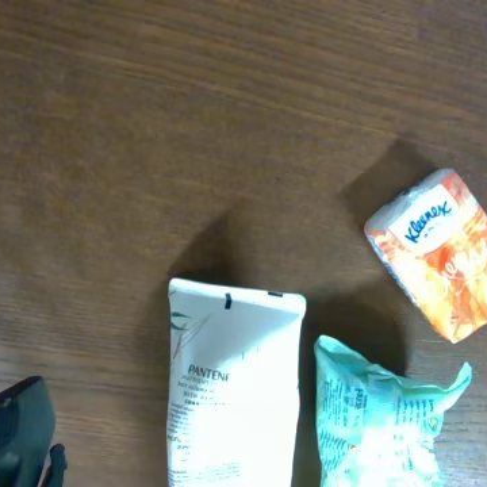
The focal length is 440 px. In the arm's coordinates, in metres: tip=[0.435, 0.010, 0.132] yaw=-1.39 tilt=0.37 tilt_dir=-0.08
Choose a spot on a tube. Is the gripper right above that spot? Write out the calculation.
Tube: at (234, 323)
Spot straight below the gripper: (249, 293)
Error right in the image ≈ -0.008 m
Error up in the image ≈ -0.014 m
Image right, in the arm's axes = (cos(yaw), sin(yaw)) = (cos(-1.39), sin(-1.39)) = (0.180, -0.984)
Image up, in the arm's axes = (-sin(yaw), cos(yaw)) = (0.984, 0.180)
Move = error right × image right + error up × image up = -0.008 × (0.180, -0.984) + (-0.014) × (0.984, 0.180) = (-0.015, 0.005) m
New position = tip + move = (0.435, 0.010) + (-0.015, 0.005) = (0.420, 0.015) m
Distance to move = √((-0.015)² + 0.005²) = 0.016 m
Lined up (within 0.02 m)? 0.016 < 0.02, so yes
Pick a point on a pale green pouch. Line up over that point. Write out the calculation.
Pale green pouch: at (380, 410)
Spot straight below the gripper: (249, 293)
Error right in the image ≈ 0.061 m
Error up in the image ≈ -0.053 m
Image right, in the arm's axes = (cos(yaw), sin(yaw)) = (cos(-1.39), sin(-1.39)) = (0.180, -0.984)
Image up, in the arm's axes = (-sin(yaw), cos(yaw)) = (0.984, 0.180)
Move = error right × image right + error up × image up = 0.061 × (0.180, -0.984) + (-0.053) × (0.984, 0.180) = (-0.041, -0.070) m
New position = tip + move = (0.435, 0.010) + (-0.041, -0.070) = (0.394, -0.060) m
Distance to move = √((-0.041)² + (-0.070)²) = 0.081 m
Lined up before moving (within 0.02 m)? 0.081 ≥ 0.02, so no
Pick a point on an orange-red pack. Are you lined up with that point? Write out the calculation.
Orange-red pack: at (441, 248)
Spot straight below the gripper: (249, 293)
Error right in the image ≈ 0.094 m
Error up in the image ≈ 0.021 m
Image right, in the arm's axes = (cos(yaw), sin(yaw)) = (cos(-1.39), sin(-1.39)) = (0.180, -0.984)
Image up, in the arm's axes = (-sin(yaw), cos(yaw)) = (0.984, 0.180)
Move = error right × image right + error up × image up = 0.094 × (0.180, -0.984) + 0.021 × (0.984, 0.180) = (0.038, -0.089) m
New position = tip + move = (0.435, 0.010) + (0.038, -0.089) = (0.473, -0.079) m
Distance to move = √(0.038² + (-0.089)²) = 0.097 m
Lined up (within 0.02 m)? 0.097 ≥ 0.02, so no
